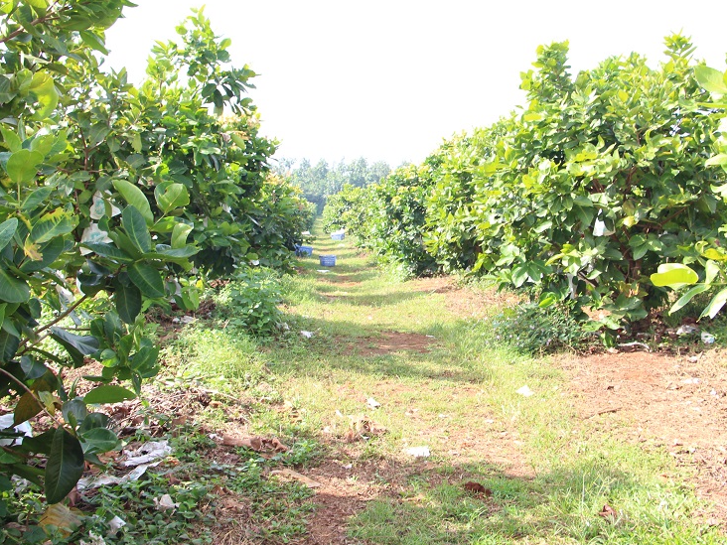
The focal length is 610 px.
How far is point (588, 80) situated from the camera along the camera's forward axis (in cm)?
603

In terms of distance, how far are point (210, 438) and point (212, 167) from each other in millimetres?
2955

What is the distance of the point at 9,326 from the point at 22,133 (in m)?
0.66

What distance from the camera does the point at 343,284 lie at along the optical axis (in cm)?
1468

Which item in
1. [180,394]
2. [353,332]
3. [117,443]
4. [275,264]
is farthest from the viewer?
[275,264]

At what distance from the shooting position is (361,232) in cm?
2681

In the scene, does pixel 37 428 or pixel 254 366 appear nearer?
pixel 37 428

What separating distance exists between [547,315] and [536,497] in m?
3.26

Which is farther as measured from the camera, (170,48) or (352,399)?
(170,48)

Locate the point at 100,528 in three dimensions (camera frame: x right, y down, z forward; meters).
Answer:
(-1.07, 1.04, 2.61)

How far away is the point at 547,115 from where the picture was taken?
576 centimetres

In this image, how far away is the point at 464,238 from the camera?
11.3m

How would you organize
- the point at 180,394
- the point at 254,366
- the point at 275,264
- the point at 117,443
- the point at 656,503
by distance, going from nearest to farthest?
the point at 117,443
the point at 656,503
the point at 180,394
the point at 254,366
the point at 275,264

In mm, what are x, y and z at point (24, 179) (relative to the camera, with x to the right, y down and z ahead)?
(-929, -258, 1741)

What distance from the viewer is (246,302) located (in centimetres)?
707

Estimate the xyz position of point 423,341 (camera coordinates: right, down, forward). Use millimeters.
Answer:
(732, 836, 7399)

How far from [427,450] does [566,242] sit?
9.61 ft

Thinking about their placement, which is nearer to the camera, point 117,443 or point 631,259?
point 117,443

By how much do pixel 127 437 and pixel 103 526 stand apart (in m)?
1.11

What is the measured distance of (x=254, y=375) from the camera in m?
5.30

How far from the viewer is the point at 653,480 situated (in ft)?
10.7

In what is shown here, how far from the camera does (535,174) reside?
581 cm

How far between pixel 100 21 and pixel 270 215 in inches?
266
